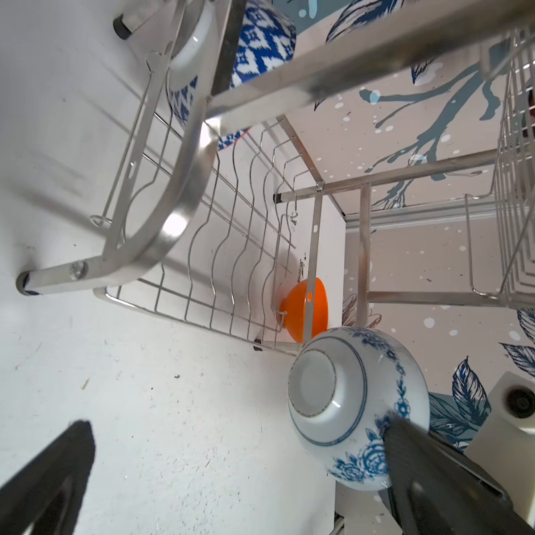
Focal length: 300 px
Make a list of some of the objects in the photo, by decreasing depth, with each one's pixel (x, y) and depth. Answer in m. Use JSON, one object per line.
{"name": "orange bowl", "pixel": [293, 304], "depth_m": 0.472}
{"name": "blue white patterned bowl", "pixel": [267, 41], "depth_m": 0.199}

